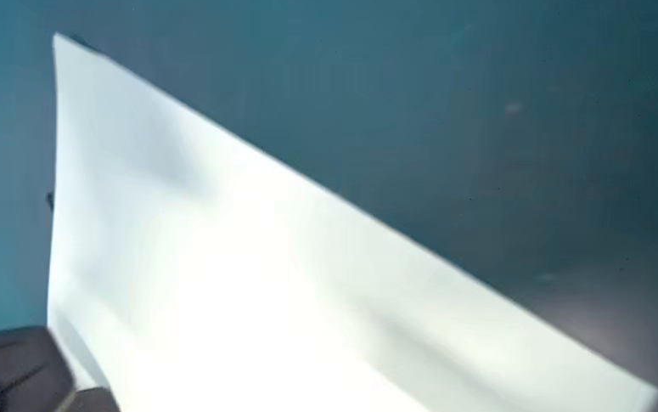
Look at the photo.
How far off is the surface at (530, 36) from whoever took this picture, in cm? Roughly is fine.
9 cm.

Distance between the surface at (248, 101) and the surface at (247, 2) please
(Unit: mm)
20 mm.

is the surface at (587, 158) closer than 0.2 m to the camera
Yes.

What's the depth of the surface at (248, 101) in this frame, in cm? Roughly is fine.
13 cm.

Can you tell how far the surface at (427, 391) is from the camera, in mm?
107 mm.

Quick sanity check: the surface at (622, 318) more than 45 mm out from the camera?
Yes.

